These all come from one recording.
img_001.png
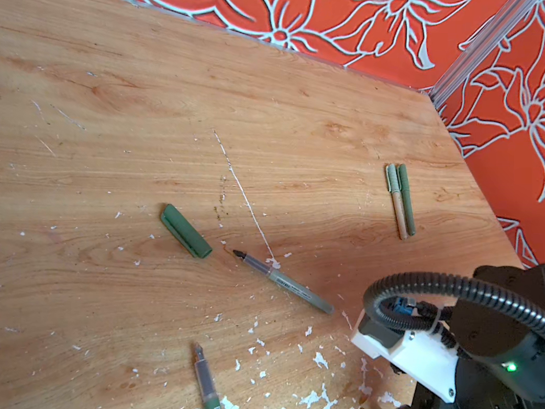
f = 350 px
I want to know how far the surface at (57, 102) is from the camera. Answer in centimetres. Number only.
39.7

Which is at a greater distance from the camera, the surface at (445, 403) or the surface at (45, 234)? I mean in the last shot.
surface at (45, 234)

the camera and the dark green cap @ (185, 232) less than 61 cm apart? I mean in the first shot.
yes

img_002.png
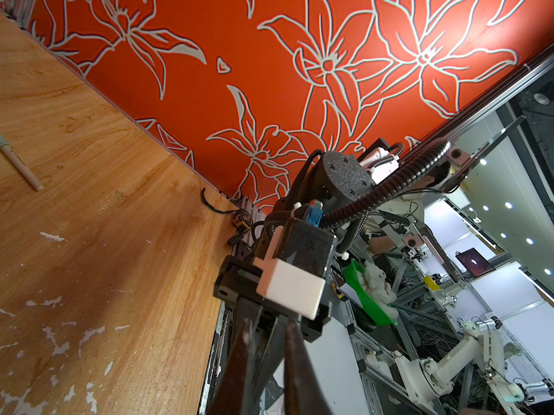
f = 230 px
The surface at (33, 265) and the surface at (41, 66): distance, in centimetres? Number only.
45.4

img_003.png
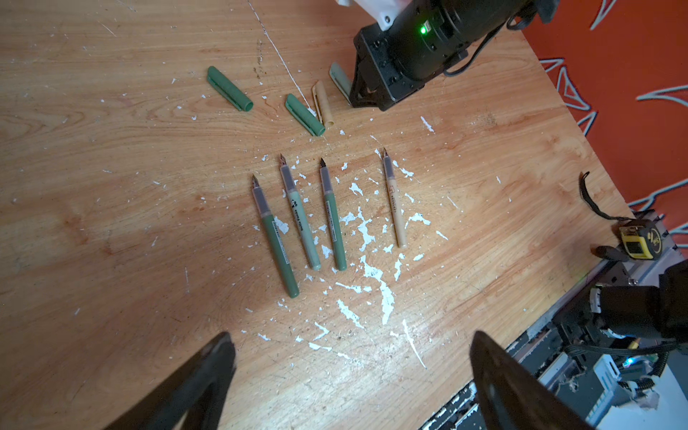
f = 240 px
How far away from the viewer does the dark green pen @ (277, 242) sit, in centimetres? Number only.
23.9

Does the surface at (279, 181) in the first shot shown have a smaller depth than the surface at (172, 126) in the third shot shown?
no

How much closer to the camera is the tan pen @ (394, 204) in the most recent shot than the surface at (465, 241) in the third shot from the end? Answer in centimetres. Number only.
27.5

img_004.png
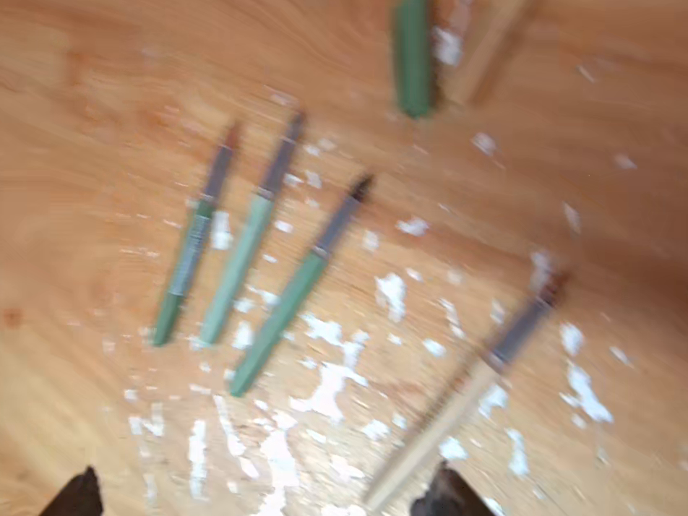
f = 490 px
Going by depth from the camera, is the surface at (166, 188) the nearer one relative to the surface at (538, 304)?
no

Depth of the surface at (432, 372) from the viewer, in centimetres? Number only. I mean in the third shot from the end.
85.0

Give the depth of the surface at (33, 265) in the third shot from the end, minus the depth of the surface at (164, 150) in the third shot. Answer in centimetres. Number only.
4.2

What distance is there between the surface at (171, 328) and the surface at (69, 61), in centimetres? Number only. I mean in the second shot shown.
72.6

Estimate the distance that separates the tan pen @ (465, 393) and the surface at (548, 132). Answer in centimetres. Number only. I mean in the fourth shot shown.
10.6

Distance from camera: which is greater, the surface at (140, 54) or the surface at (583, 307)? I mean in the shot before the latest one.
surface at (583, 307)

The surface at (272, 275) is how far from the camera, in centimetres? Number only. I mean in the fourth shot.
24.9

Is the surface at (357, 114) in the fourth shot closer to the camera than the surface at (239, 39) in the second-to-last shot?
yes

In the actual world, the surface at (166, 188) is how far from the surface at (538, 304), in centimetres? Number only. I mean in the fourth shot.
19.9

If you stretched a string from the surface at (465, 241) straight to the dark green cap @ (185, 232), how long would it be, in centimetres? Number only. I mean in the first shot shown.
47.0

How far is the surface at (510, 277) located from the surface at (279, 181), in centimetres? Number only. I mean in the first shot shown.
31.6

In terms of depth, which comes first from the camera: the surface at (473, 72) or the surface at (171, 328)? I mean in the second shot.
surface at (171, 328)

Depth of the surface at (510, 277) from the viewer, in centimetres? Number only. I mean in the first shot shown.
17.4

